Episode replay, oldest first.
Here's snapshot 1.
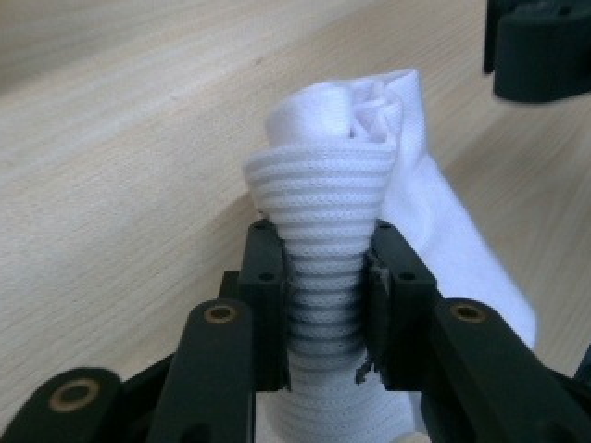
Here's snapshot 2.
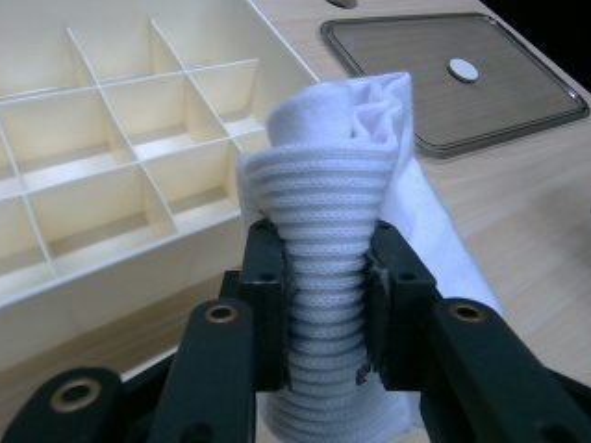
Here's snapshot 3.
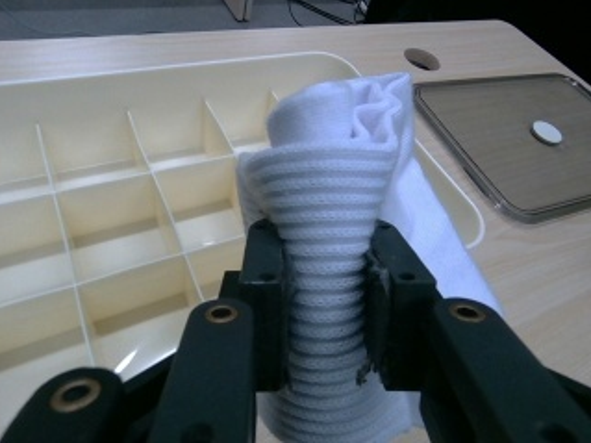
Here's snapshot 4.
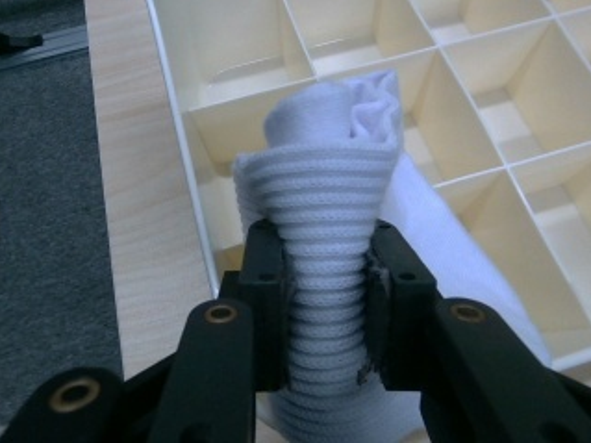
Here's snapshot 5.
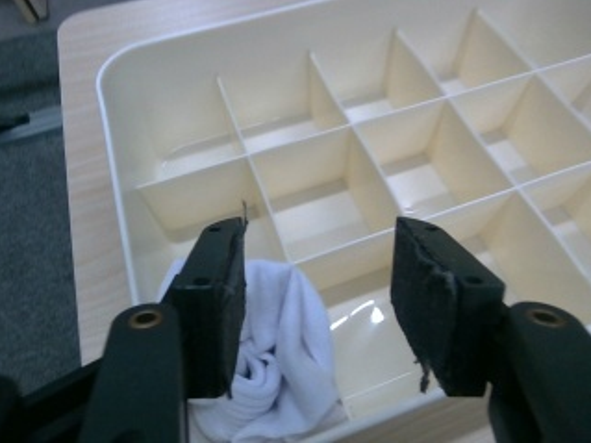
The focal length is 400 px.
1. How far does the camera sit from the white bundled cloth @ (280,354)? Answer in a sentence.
The picture puts the white bundled cloth @ (280,354) at a depth of 14.9 cm.
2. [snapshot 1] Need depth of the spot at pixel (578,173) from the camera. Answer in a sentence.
Along the camera's viewing axis, the spot at pixel (578,173) is 22.3 cm out.
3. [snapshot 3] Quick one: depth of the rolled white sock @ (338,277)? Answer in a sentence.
The camera sees the rolled white sock @ (338,277) at a depth of 8.8 cm.
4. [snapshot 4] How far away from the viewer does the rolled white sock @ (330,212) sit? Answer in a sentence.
Measured from the camera, the rolled white sock @ (330,212) is 8.7 cm away.
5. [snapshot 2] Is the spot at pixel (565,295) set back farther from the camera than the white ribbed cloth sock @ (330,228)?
Yes.
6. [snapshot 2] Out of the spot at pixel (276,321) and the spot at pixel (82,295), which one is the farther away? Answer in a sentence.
When the spot at pixel (276,321) and the spot at pixel (82,295) are compared by camera distance, the farther is the spot at pixel (82,295).
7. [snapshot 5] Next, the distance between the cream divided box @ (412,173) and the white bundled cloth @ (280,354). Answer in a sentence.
The distance of the cream divided box @ (412,173) from the white bundled cloth @ (280,354) is about 15.4 cm.
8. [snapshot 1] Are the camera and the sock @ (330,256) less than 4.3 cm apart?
No.
